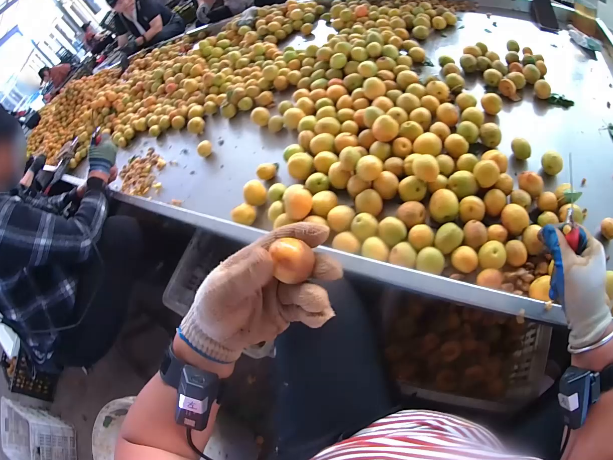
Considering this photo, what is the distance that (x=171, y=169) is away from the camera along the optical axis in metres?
0.794

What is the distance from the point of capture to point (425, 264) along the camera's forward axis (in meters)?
0.407

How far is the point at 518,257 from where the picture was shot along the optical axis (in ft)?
1.190

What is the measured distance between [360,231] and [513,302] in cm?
25.5

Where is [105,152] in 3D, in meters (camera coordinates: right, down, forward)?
(-0.529, -0.204, 0.667)

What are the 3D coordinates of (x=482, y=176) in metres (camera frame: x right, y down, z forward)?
(0.278, -0.083, 0.422)

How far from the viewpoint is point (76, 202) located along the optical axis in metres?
0.721

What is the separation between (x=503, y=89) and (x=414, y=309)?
527 mm

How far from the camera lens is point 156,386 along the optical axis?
271 millimetres

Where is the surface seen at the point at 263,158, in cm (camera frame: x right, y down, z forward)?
(-9.8, -16.3, 68.4)

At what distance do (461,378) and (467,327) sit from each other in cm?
11.8

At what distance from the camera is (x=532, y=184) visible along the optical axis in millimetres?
390

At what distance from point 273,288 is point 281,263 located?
4.8cm

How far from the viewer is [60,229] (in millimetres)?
512

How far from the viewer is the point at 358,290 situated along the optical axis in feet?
1.445

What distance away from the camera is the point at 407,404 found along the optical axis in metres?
0.384

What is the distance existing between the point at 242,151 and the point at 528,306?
0.660 meters
